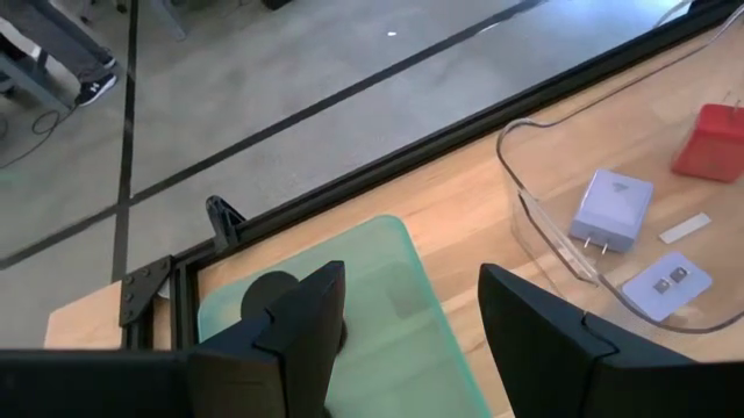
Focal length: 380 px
**How far must the jaws travel forward to reach the level of the red block near (709, 158)?**
7.9 inches.

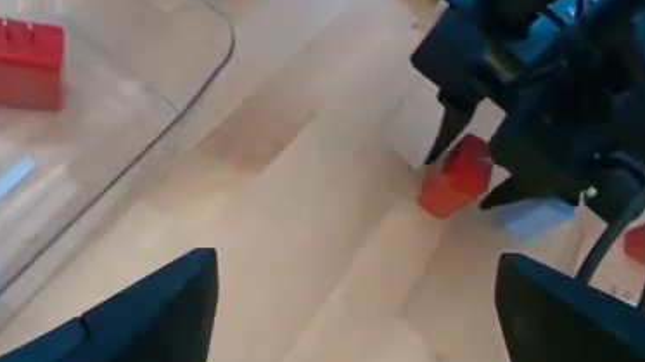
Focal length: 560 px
**How far must the jaws travel forward to reach the level of the small red block near (457, 181)?**
11.4 inches.

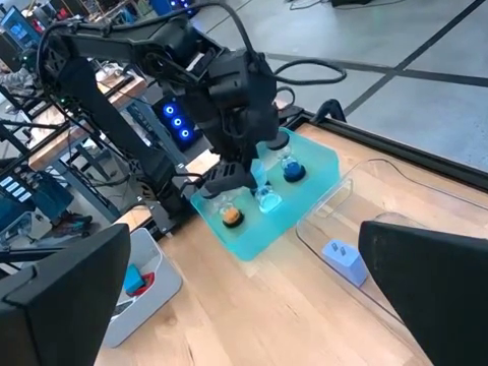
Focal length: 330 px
**How far must the jaws travel forward to reach the level of the blue block near (343, 257)?**
10.9 inches.

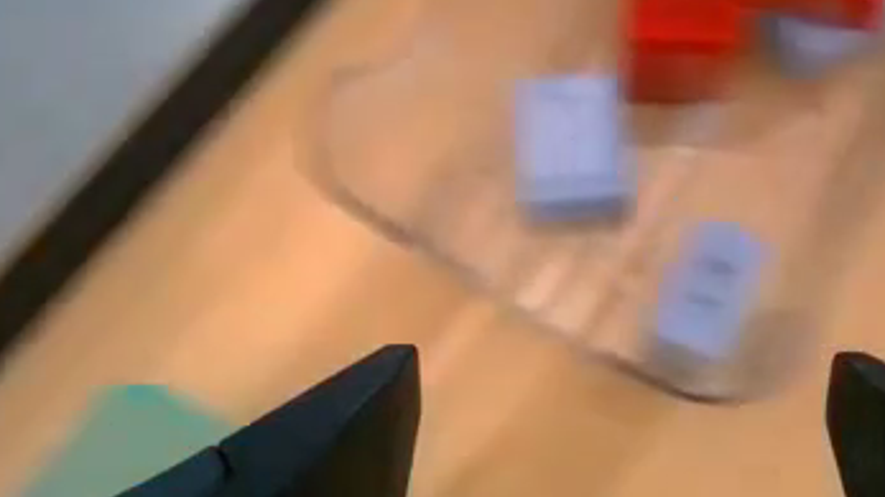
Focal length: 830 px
**How far must the jaws travel forward to reach the level of the small red block near (684, 11)?**
9.1 inches.

